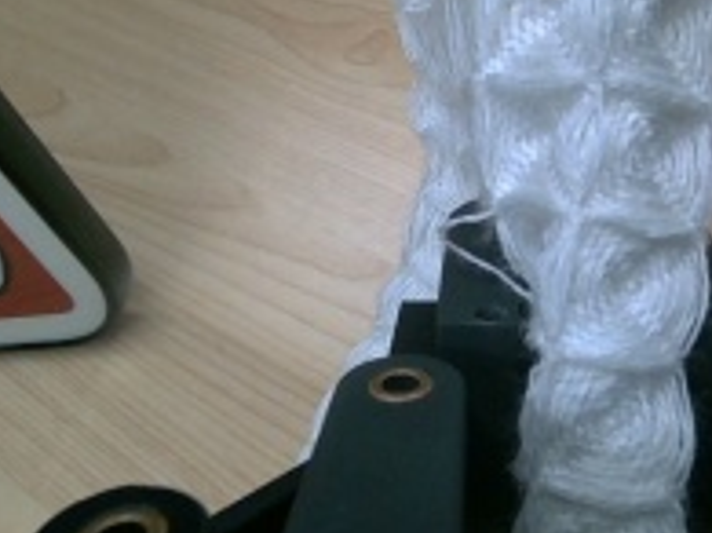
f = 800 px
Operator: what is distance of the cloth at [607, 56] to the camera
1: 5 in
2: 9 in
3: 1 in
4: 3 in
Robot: 4
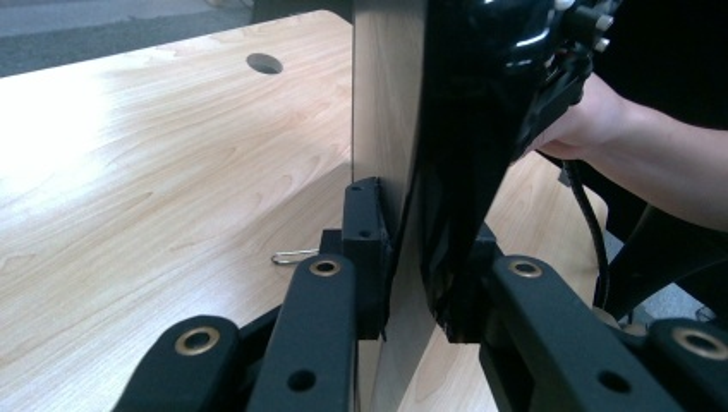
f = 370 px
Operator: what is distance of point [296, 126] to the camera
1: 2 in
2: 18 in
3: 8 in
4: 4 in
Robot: 2
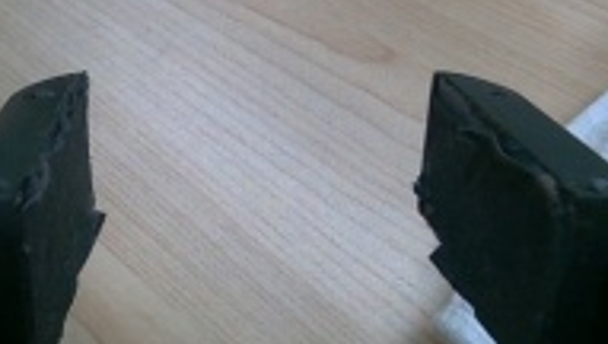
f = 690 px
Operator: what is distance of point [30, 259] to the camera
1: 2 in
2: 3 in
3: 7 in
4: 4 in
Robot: 2
